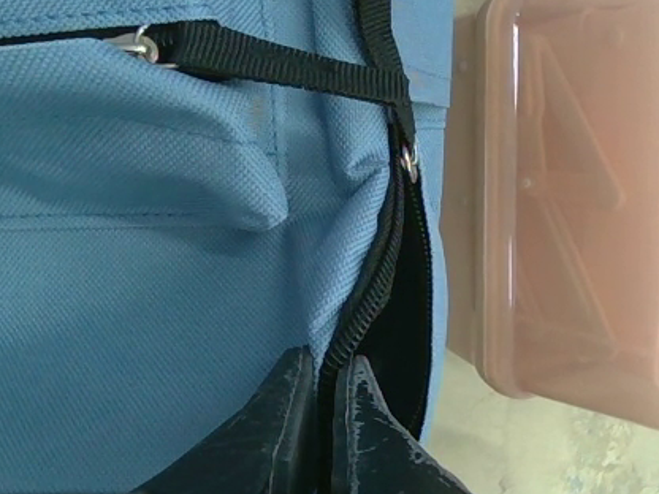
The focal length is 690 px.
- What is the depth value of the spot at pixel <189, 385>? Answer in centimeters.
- The depth is 16.6 cm.
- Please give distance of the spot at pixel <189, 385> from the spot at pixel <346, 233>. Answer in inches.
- The distance is about 2.1 in.
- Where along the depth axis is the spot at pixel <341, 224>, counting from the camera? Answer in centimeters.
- 15.3 cm.
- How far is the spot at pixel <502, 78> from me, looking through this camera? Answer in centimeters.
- It's about 32.7 cm away.
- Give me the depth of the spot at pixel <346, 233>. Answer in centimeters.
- It's 15.1 cm away.
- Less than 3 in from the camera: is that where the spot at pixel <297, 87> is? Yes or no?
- No
